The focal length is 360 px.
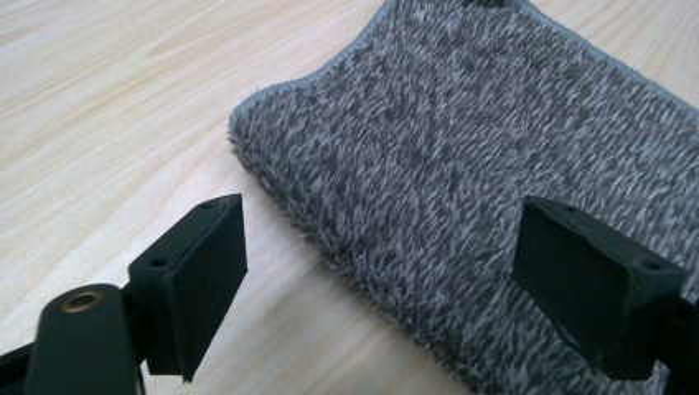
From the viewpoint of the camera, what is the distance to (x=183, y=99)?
6.16 inches

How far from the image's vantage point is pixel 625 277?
0.063 metres

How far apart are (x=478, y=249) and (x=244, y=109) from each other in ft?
0.317

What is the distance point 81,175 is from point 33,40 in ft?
0.293

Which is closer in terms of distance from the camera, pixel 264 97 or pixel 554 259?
pixel 554 259

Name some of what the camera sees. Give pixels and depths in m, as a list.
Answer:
- towel [462, 163]: 0.132 m

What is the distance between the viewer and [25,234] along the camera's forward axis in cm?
13.0

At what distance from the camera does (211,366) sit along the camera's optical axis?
0.111 m

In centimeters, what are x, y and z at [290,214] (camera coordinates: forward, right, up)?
(12.5, -2.0, -0.6)

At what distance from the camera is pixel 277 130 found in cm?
13.0

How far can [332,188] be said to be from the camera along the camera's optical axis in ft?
0.404

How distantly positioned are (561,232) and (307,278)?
0.256 feet

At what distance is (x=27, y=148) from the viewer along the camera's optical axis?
146 mm

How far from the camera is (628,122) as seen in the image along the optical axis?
14.3cm

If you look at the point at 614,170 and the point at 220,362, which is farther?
the point at 614,170

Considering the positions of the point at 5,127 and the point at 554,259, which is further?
the point at 5,127

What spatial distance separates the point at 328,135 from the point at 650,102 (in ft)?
0.441

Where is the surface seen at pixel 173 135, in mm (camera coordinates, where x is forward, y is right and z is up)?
(148, -73, 26)
